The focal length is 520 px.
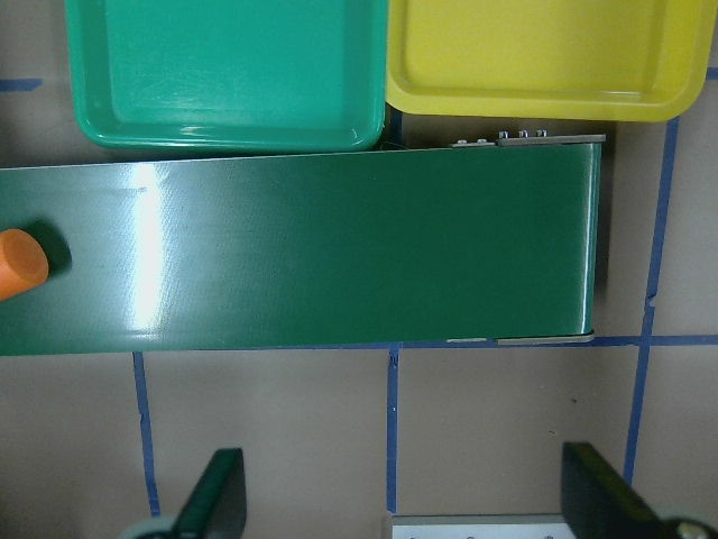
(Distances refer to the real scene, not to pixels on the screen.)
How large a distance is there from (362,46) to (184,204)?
188 mm

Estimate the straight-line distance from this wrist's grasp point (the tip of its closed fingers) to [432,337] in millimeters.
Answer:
258

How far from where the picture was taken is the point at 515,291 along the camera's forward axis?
1.332 ft

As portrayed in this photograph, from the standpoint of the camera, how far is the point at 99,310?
41.1cm

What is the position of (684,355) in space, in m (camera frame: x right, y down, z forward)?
(0.307, 0.082, 0.494)

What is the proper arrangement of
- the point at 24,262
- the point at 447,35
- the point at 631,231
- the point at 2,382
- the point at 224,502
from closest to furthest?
the point at 224,502 < the point at 24,262 < the point at 447,35 < the point at 631,231 < the point at 2,382

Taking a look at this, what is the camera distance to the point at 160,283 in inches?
16.03

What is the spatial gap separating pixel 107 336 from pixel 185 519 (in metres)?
0.345

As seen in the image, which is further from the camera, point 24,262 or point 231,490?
point 24,262

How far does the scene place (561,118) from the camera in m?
0.420

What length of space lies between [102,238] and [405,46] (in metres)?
0.285

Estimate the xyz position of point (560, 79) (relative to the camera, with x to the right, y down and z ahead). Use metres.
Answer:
(0.166, -0.159, 0.436)

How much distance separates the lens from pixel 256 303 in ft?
1.347

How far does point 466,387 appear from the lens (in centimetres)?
50.2

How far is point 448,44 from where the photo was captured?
0.430 m

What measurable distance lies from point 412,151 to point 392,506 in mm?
363

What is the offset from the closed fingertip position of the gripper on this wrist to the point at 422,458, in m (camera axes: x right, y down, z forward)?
(0.049, 0.131, 0.361)

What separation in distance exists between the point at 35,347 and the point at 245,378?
177 millimetres

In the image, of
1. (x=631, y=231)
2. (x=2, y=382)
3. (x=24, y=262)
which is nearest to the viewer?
(x=24, y=262)

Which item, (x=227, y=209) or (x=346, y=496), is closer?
(x=227, y=209)

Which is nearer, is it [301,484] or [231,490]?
[231,490]

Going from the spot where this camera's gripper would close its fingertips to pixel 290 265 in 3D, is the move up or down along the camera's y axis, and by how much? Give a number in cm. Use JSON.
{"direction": "up", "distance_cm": 6.1}

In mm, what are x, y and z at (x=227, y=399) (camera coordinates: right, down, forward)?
(-130, 126, 507)

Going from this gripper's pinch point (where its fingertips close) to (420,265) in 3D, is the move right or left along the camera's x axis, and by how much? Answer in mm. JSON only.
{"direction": "right", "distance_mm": 34}

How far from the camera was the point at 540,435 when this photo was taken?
514 millimetres

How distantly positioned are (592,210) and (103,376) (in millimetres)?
460

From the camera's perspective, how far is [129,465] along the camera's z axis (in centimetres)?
52.5
